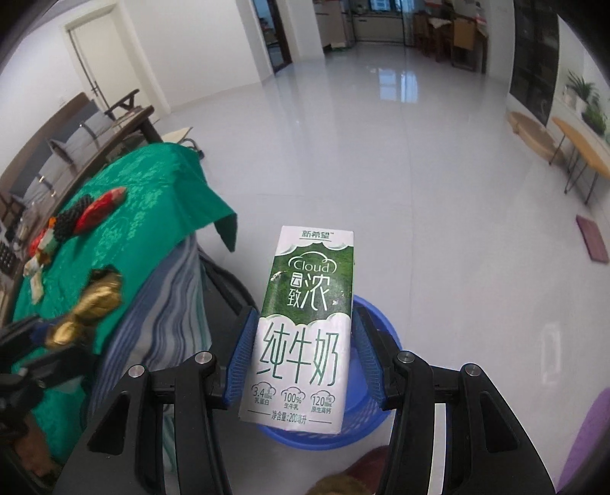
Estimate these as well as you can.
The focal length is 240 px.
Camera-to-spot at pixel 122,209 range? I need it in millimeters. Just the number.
258
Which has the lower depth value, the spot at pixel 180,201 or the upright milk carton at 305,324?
upright milk carton at 305,324
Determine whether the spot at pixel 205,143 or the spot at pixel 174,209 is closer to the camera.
spot at pixel 174,209
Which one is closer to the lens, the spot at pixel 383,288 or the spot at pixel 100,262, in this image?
spot at pixel 100,262
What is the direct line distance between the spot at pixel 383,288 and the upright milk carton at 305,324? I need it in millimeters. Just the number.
538
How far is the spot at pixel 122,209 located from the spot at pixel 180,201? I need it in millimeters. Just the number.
113
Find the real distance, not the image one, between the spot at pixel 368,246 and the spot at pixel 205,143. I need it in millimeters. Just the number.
1262
